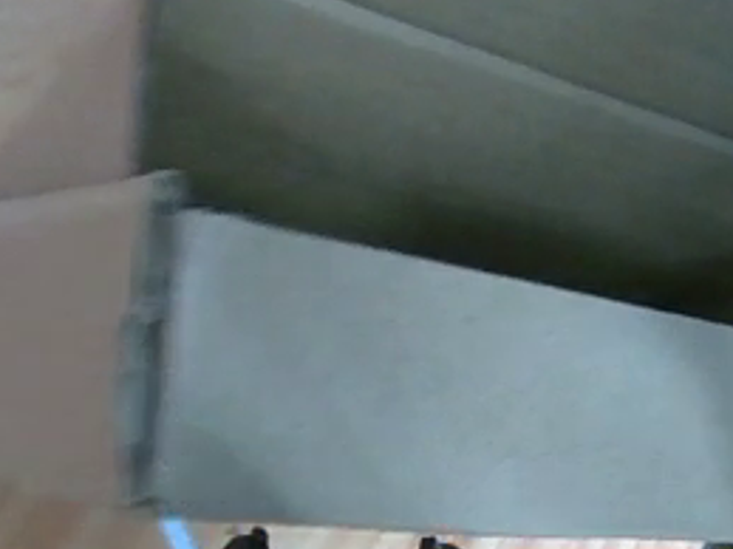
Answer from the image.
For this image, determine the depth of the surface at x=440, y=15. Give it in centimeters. About 12cm from the camera.
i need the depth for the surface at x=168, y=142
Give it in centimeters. It's about 14cm away.
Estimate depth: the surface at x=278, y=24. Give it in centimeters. Its depth is about 12cm.
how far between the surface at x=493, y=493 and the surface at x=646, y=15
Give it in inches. Just about 2in.
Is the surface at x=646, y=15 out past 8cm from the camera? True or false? True.
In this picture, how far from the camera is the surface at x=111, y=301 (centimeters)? I'd say 10cm.
